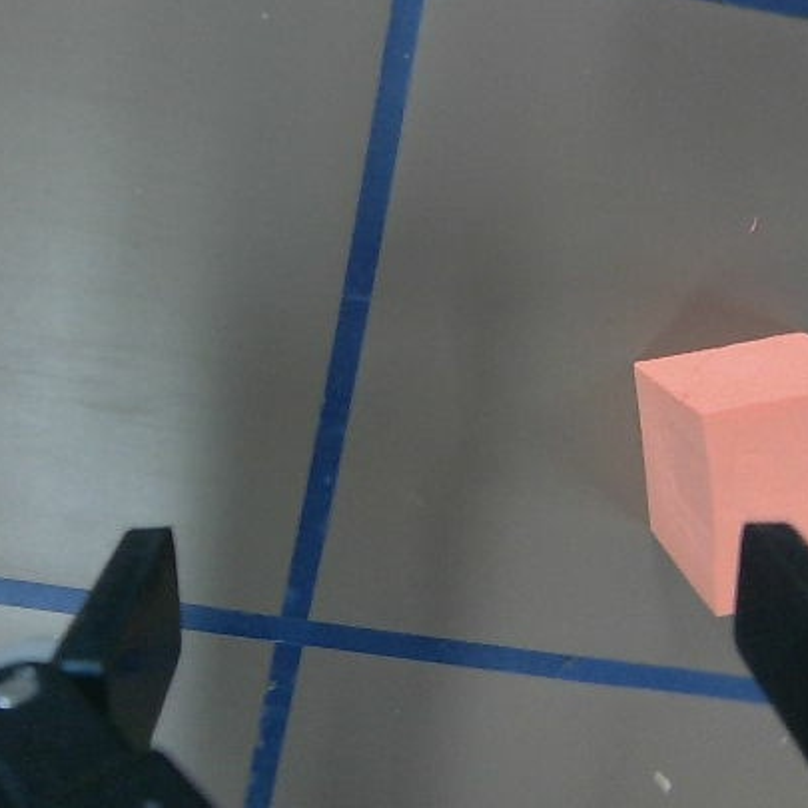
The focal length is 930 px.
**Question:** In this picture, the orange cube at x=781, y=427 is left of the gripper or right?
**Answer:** right

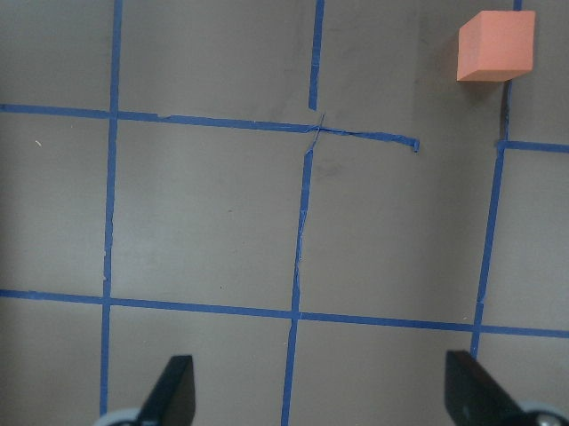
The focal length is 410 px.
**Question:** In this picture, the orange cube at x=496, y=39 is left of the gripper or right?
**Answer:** right

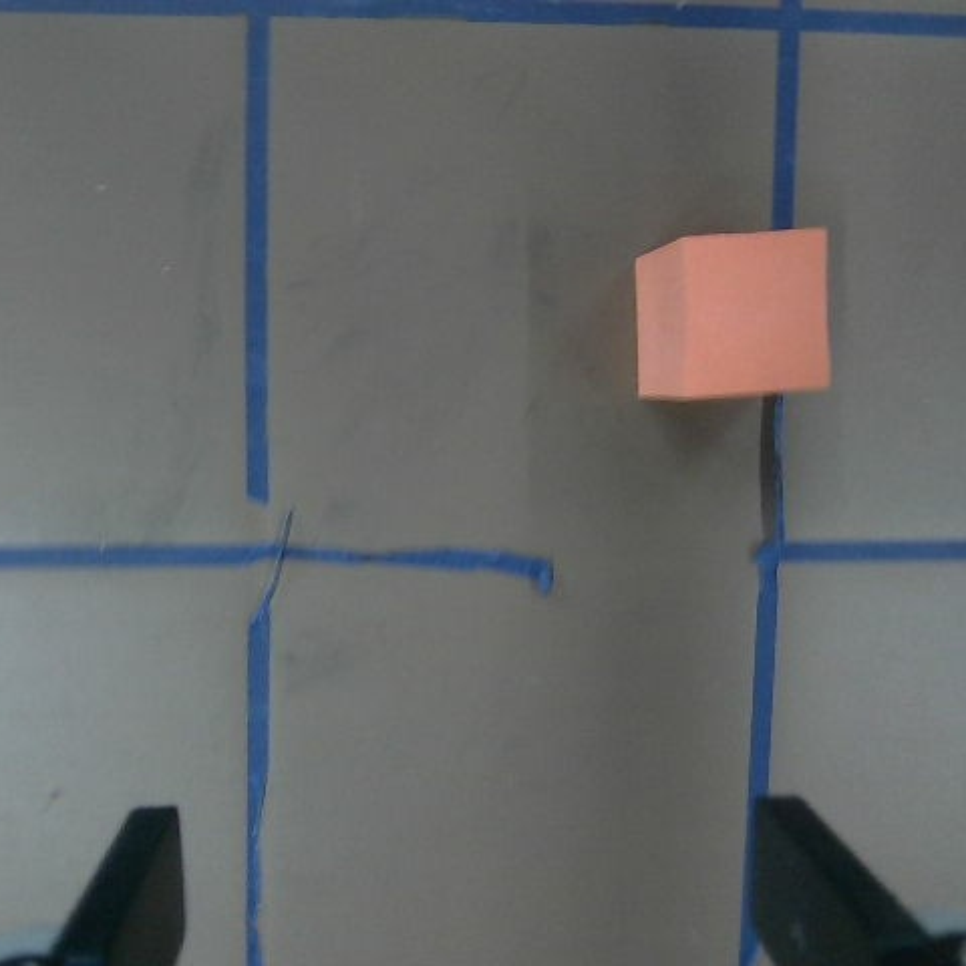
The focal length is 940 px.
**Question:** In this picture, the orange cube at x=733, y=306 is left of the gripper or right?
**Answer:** right

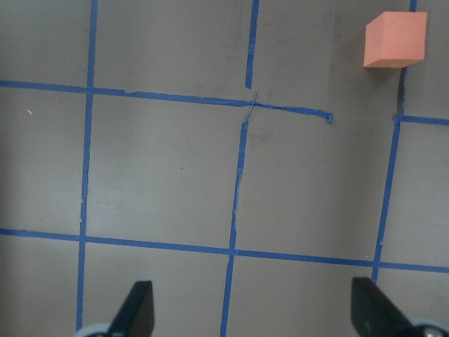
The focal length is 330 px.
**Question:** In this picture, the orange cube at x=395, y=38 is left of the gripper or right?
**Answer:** right

